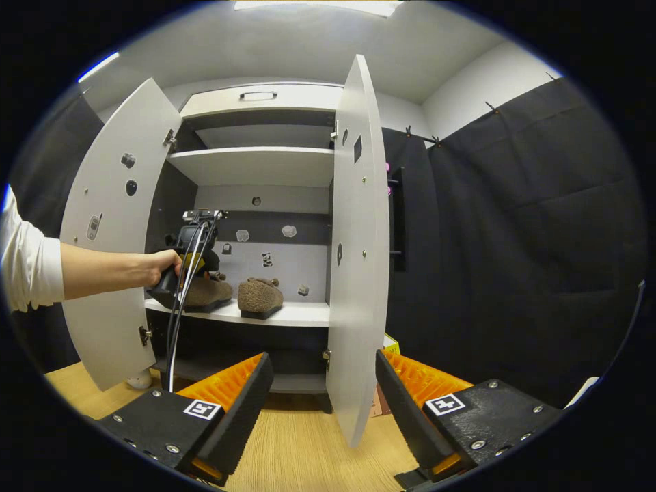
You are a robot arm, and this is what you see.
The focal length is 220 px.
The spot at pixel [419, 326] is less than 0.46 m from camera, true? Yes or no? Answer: no
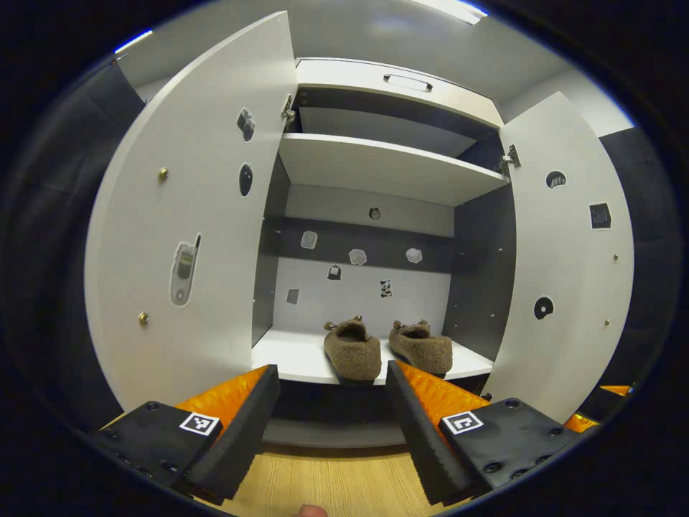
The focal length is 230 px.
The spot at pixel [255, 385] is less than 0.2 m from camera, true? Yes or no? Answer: yes
